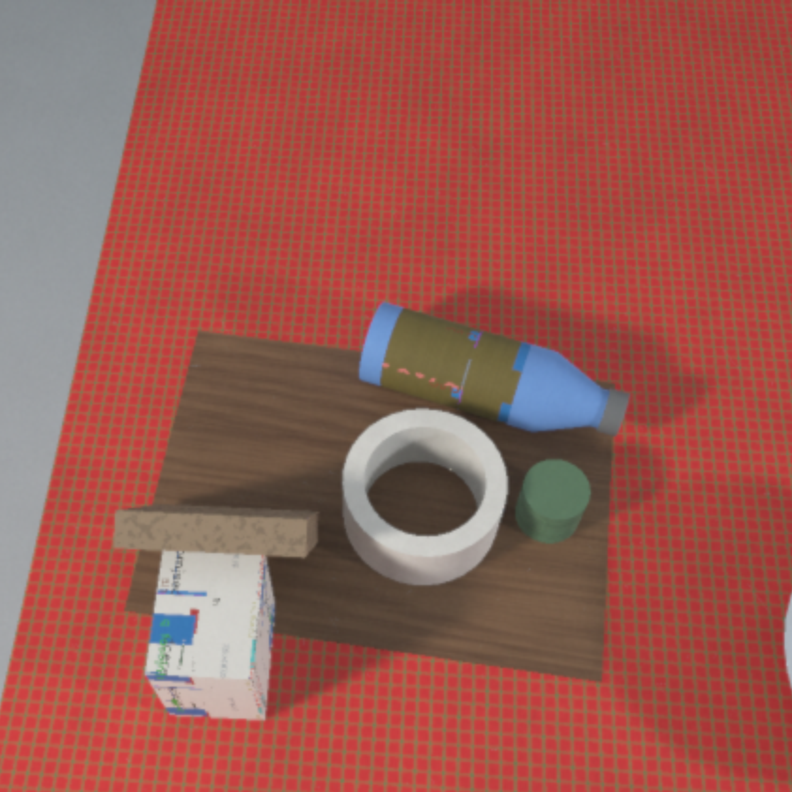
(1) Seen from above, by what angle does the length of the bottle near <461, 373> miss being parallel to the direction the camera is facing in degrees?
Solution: 75 deg.
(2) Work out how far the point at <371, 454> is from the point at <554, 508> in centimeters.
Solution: 11.9 cm.
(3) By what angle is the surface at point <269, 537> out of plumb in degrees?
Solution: 63 deg.
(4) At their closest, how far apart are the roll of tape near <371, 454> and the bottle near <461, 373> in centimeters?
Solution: 2.1 cm.
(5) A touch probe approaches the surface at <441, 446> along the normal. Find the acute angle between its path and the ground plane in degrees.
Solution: 0 deg.
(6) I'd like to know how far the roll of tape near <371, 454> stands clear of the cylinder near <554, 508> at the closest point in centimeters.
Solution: 1.1 cm.
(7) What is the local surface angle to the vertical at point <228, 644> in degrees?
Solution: 90 deg.
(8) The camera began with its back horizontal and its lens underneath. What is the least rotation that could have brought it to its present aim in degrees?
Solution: 31 deg.
